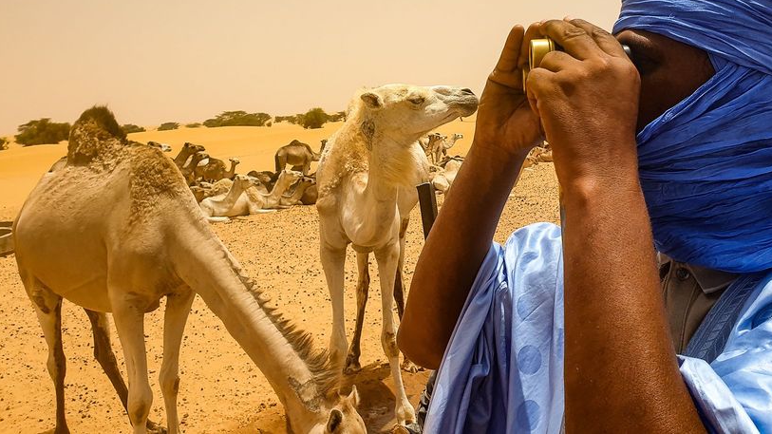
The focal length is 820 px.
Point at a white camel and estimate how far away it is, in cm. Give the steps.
Position in the image: (142, 263)
Endpoints: (40, 180), (362, 431)
Span in the image = √((362 − 40)² + (431 − 180)²) = 408 px
Real span ≈ 220.0 cm
Distance from the camera = focal length × real span / span in the image = 820 × 220.0 / 408 = 442.2 cm
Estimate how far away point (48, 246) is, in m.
4.797
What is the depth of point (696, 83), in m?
1.953
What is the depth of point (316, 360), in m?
3.859
